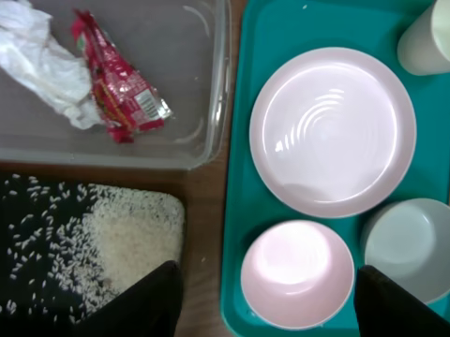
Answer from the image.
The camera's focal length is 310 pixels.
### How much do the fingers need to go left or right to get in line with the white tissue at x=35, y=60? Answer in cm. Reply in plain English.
With respect to the gripper tips, the lateral displacement of the white tissue at x=35, y=60 is 22.1 centimeters to the left.

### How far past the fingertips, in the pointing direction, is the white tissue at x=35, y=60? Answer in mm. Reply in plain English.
In the gripper's forward direction, the gap from the tips to the white tissue at x=35, y=60 measures 228 millimeters.

